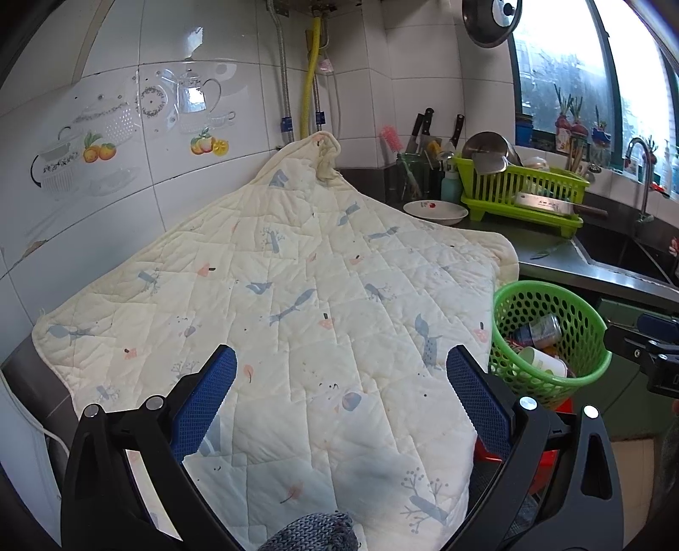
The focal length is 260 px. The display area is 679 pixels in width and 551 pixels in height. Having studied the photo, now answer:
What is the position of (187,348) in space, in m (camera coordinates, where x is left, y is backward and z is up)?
(0.221, -0.318, -0.107)

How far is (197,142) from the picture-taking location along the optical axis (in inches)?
16.56

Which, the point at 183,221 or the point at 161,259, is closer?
the point at 161,259

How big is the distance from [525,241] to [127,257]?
2.822 ft

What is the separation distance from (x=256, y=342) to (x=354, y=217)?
1.299 ft

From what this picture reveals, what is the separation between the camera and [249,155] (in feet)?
1.801

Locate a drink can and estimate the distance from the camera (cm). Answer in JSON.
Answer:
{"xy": [539, 328], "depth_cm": 41.1}

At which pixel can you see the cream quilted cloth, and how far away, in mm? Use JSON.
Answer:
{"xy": [322, 305], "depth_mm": 387}

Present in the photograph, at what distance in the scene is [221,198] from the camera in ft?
1.569

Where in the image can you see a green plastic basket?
(594, 326)

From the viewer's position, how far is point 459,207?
69.3cm

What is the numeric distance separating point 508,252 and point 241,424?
546 millimetres

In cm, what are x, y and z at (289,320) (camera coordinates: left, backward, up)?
(7.4, -36.3, -6.6)

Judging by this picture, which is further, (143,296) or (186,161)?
(186,161)

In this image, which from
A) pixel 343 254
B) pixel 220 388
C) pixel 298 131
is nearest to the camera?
pixel 220 388

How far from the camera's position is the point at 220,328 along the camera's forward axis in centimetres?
35.3

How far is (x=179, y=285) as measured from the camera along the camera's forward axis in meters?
0.398

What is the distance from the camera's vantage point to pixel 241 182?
0.545 m

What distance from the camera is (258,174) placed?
0.560m

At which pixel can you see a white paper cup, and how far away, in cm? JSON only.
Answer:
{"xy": [545, 363], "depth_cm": 29.4}

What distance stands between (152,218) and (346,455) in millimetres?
474
